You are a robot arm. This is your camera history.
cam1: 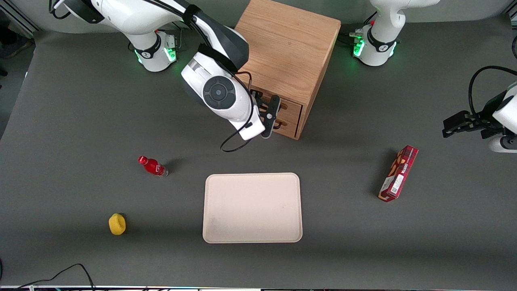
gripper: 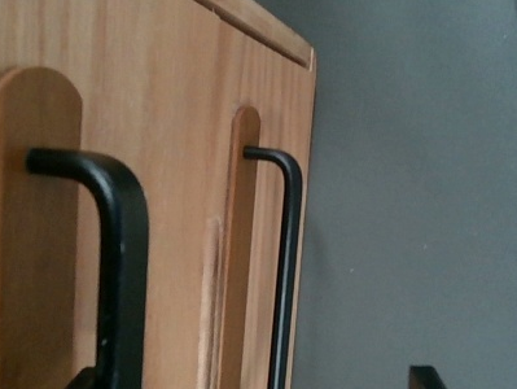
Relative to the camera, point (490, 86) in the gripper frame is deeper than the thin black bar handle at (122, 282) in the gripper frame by 0.22 m.
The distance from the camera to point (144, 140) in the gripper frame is 0.19 m.
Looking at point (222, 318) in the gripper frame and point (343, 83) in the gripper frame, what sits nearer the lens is point (222, 318) in the gripper frame.
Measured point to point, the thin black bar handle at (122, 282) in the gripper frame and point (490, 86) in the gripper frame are 0.31 m apart.
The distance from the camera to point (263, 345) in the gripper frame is 0.32 m.
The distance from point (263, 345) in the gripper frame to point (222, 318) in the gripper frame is 0.06 m.
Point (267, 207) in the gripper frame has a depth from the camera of 0.31 m.
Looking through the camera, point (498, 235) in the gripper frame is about 0.35 m away.
